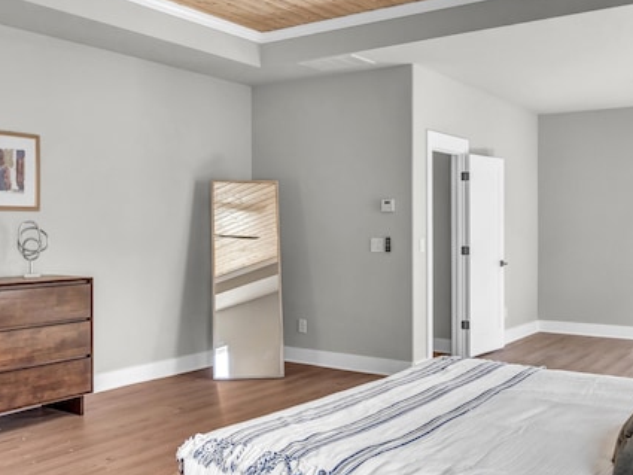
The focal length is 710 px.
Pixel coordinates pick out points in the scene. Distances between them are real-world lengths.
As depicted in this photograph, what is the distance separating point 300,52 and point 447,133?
1514 millimetres

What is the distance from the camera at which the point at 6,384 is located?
4.20 m

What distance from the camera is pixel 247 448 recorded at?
211cm

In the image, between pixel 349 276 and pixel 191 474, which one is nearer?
pixel 191 474

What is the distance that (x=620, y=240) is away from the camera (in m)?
7.85

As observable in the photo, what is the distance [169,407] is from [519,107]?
200 inches

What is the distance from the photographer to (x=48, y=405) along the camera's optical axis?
4.90 m

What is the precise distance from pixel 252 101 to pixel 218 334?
2266 mm

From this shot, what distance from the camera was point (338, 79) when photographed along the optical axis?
20.3 ft

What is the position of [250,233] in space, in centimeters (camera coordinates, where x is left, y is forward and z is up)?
(56, 607, 4)

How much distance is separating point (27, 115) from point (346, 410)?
11.3 ft

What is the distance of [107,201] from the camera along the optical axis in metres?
5.39

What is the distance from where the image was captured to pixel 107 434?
422cm

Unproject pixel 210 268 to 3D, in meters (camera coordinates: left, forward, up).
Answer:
(0.93, 6.26, -0.28)

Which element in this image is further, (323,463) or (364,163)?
(364,163)

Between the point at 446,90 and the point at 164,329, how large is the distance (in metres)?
3.20

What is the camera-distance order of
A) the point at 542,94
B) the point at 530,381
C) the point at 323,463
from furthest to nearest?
the point at 542,94 → the point at 530,381 → the point at 323,463

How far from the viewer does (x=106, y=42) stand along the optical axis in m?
5.11

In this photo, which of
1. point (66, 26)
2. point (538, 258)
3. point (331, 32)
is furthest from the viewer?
point (538, 258)

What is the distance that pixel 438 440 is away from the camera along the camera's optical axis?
7.29 ft

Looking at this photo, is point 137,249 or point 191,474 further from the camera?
point 137,249

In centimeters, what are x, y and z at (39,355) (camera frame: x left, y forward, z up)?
(172, 438, -73)

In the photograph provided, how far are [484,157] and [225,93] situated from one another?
2.49 metres
